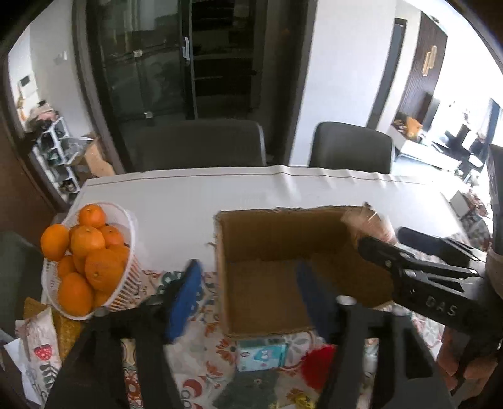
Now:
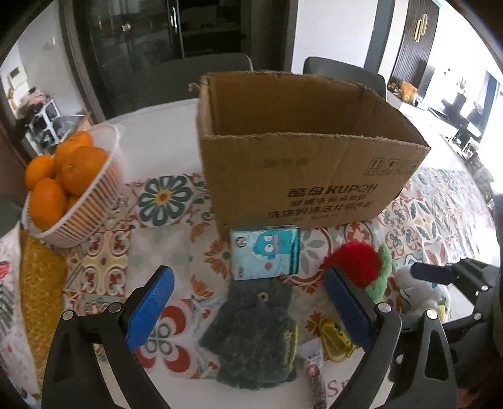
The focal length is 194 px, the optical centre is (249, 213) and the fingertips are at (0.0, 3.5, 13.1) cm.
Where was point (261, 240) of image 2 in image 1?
[259, 353]
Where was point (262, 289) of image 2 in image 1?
[257, 377]
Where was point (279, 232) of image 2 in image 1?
[272, 347]
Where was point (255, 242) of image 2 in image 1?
[255, 354]
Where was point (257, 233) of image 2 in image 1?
[257, 349]
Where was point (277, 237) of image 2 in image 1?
[270, 351]
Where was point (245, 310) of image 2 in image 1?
[245, 389]
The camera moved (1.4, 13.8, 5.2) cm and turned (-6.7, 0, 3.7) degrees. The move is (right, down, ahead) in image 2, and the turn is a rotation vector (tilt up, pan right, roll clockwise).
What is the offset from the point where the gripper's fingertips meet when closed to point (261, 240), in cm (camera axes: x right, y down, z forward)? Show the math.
Same point in image 1: (259, 353)
Lens distortion: too large to triangulate
Depth ≈ 18.6 cm
Right of the camera = (x - centre x) × depth / focal length = (261 - 249) × 18.6 / 194 = 1.2 cm
Down from the camera = (y - centre y) × depth / focal length = (240 - 213) × 18.6 / 194 = 2.6 cm
From the fingertips = (right, down, depth) - fingertips = (1.2, 2.6, 18.6) - (0.0, 3.5, 13.1) = (1.2, -0.9, 5.5) cm
Would closing now pinch that exact spot? no
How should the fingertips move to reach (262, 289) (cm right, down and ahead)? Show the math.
Same point in image 1: (257, 377)
Lens distortion: too large to triangulate
Depth ≈ 18.4 cm
Right of the camera ≈ 1.3 cm
Down from the camera ≈ 7.6 cm
From the fingertips = (right, down, depth) - fingertips = (1.3, 7.6, 18.4) - (0.0, 3.5, 13.1) = (1.3, 4.1, 5.3) cm
Would closing now pinch that exact spot? no
